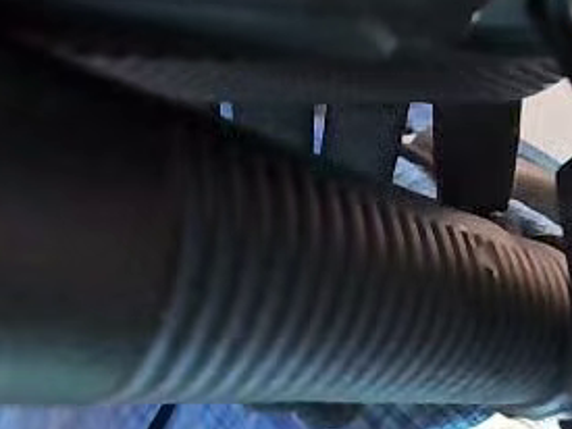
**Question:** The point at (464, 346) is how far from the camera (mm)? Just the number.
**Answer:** 68

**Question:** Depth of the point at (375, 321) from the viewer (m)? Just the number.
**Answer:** 0.06

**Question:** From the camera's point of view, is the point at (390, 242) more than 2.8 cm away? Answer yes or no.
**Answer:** Yes.

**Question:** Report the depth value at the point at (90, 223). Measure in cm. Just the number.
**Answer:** 5

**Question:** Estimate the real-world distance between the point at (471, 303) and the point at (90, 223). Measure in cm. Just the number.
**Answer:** 4

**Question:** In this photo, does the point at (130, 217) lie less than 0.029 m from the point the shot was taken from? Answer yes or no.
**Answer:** No.

